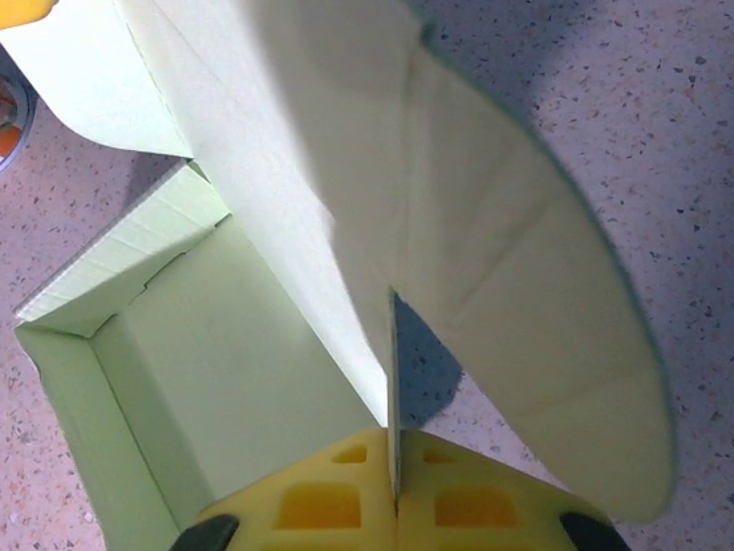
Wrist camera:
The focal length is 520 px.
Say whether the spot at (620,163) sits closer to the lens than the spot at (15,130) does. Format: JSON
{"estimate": true}
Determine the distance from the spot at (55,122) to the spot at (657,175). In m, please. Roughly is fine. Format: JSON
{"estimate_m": 0.32}
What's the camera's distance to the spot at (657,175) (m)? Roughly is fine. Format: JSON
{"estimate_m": 0.20}
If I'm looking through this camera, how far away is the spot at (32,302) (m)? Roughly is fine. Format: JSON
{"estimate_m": 0.22}
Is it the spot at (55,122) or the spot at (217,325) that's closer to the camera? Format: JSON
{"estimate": "spot at (217,325)"}
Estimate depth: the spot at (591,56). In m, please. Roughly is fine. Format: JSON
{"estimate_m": 0.22}
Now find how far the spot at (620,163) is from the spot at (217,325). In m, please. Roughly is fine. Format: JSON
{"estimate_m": 0.19}
